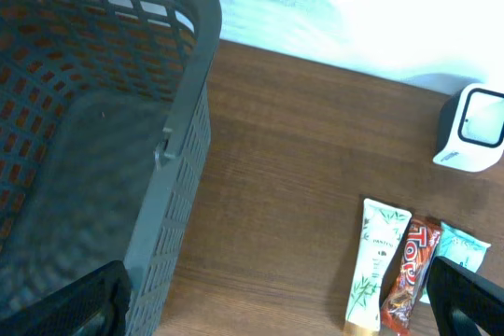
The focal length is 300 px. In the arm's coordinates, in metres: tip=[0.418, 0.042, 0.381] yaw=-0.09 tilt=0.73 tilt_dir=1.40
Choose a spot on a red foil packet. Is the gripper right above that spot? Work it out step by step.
Red foil packet: pixel (424, 233)
Spot straight below the gripper: (262, 258)
Error right in the image ≈ 0.253 m
Error up in the image ≈ 0.038 m
Image right, in the arm's axes = (cos(yaw), sin(yaw)) = (cos(-0.09), sin(-0.09)) = (0.996, -0.090)
Image up, in the arm's axes = (-sin(yaw), cos(yaw)) = (0.090, 0.996)
Move = error right × image right + error up × image up = 0.253 × (0.996, -0.090) + 0.038 × (0.090, 0.996) = (0.255, 0.015) m
New position = tip + move = (0.418, 0.042) + (0.255, 0.015) = (0.673, 0.057) m
Distance to move = √(0.255² + 0.015²) = 0.255 m
Lined up (within 0.02 m)? 0.255 ≥ 0.02, so no
